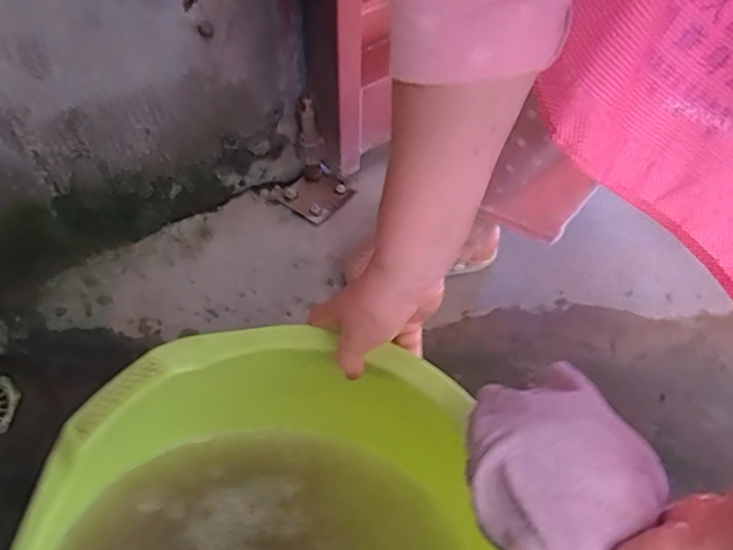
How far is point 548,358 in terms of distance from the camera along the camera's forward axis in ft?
2.627

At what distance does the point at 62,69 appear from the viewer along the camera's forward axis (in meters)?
0.622

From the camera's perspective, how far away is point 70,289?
2.642 feet

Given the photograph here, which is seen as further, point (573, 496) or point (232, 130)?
point (232, 130)

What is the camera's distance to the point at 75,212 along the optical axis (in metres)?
0.750

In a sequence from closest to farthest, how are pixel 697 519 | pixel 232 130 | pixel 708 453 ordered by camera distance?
pixel 697 519
pixel 708 453
pixel 232 130

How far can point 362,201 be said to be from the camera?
933 millimetres

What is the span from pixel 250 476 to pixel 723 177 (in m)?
0.493

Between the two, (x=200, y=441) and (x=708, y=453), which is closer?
(x=200, y=441)

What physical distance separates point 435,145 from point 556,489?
198mm

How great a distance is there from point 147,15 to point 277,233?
352mm

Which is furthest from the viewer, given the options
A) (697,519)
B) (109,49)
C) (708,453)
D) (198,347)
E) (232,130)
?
(232,130)

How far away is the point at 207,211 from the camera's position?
88.5cm

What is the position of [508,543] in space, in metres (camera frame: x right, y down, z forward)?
(0.072, 0.138, 0.302)

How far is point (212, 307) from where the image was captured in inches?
32.46

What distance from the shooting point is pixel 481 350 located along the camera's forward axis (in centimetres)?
79.8

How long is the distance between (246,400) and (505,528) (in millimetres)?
315

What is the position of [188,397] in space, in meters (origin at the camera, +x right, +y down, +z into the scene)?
(-0.164, 0.113, 0.527)

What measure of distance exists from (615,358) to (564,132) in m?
0.415

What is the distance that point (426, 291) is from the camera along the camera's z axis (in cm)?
40.4

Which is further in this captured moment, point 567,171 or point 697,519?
point 567,171

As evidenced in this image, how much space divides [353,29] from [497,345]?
0.447 metres

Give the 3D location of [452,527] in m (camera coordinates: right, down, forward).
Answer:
(0.077, 0.229, 0.531)
